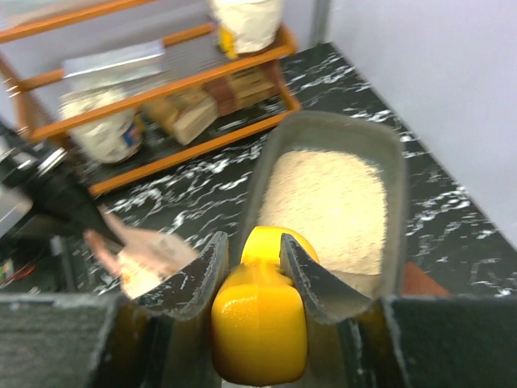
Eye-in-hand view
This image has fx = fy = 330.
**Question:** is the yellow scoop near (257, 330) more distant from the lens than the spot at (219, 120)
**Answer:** No.

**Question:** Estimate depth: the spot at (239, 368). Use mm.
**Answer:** 73 mm.

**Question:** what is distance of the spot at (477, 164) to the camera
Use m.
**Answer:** 0.585 m.

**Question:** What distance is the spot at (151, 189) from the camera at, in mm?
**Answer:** 655 mm.

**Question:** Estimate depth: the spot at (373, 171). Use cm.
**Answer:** 64.3 cm.

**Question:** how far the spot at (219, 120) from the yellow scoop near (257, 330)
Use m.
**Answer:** 0.682 m.

